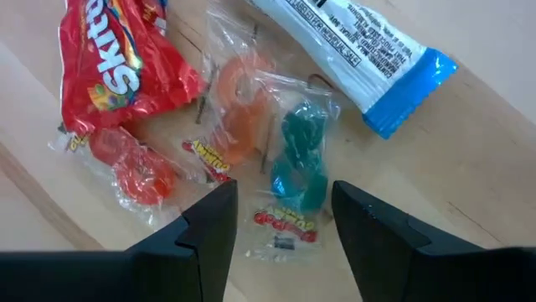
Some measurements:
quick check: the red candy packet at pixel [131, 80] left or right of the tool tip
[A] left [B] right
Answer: A
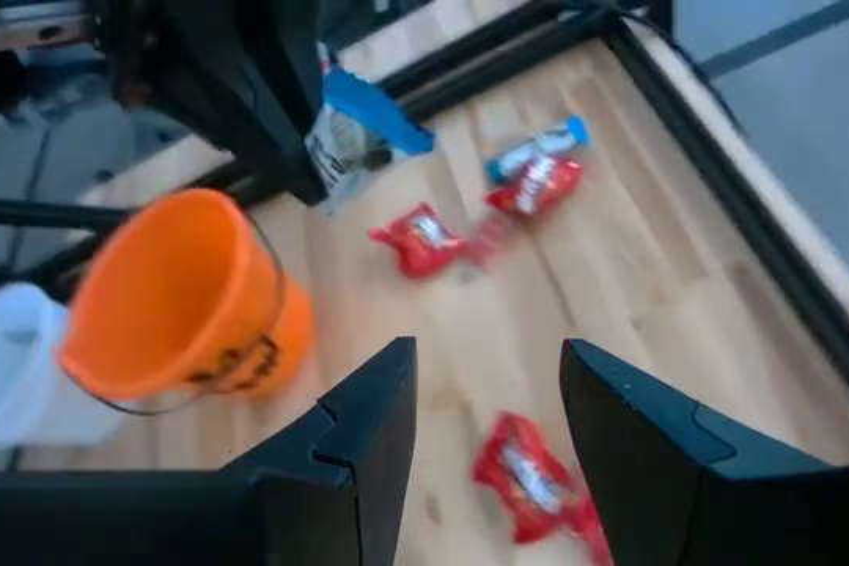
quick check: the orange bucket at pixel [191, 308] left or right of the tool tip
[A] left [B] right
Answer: A
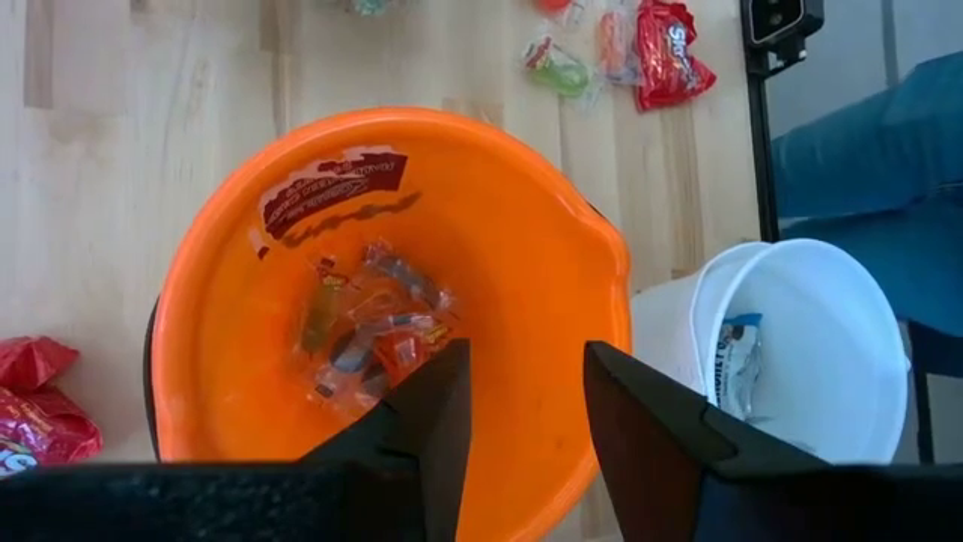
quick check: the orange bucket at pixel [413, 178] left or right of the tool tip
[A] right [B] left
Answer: B
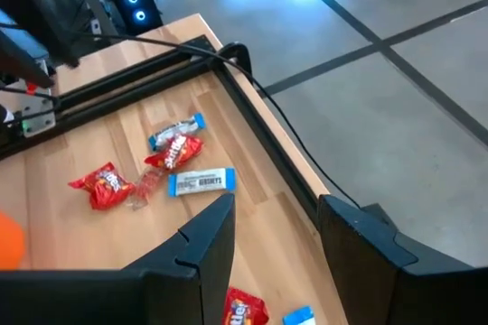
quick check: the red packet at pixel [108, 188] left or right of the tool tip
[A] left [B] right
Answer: A
